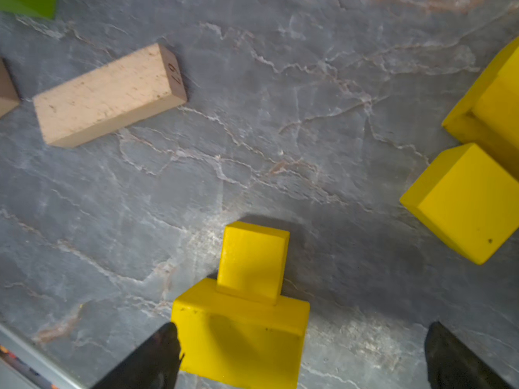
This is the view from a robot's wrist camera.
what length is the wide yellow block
56 mm
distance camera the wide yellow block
109 mm
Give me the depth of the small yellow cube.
120 mm
